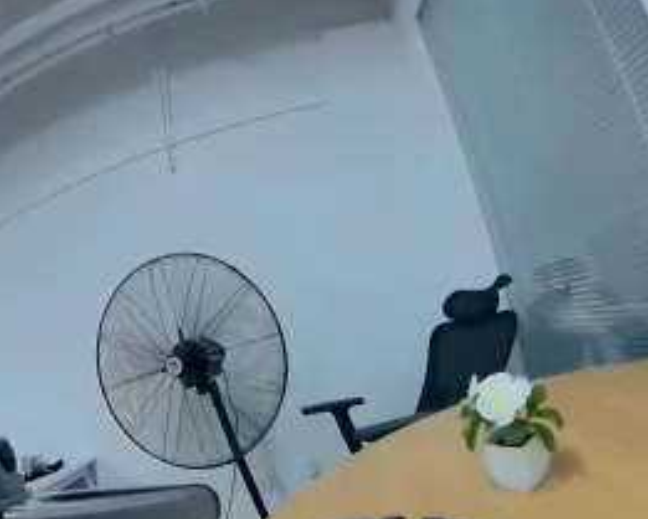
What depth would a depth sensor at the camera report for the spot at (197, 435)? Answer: Estimated at 1.33 m.
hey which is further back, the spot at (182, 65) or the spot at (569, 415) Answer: The spot at (182, 65), I'd say.
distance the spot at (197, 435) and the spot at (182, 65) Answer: About 1.94 m apart.
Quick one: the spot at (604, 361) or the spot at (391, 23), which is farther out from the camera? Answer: The spot at (391, 23) sits farther back.
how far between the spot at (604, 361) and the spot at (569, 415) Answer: About 0.62 m apart.
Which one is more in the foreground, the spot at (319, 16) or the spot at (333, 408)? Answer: The spot at (333, 408) is the nearer one.
